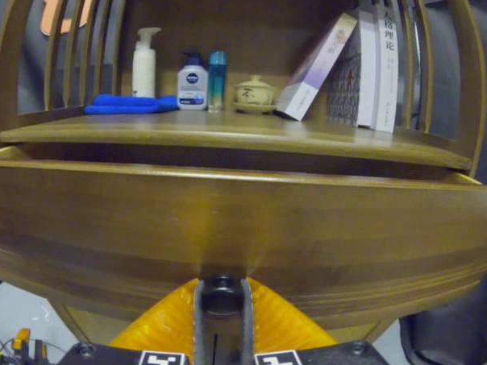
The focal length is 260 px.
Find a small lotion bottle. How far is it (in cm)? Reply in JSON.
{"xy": [192, 83], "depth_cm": 47.1}
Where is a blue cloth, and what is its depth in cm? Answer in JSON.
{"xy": [127, 103], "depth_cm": 38.9}
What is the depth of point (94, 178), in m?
0.127
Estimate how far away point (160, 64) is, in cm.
49.3
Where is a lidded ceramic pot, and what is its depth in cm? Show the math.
Location: (254, 92)
Endpoints: (235, 92), (276, 96)
Apparent size = sqrt((276 - 235)**2 + (96 - 92)**2) = 41 px
Physical size ~ 7.4 cm
Depth = focal length * physical size / apparent size = 260 * 7.4 / 41 = 46.9 cm
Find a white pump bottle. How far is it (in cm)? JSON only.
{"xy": [144, 64], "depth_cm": 42.3}
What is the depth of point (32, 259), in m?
0.151
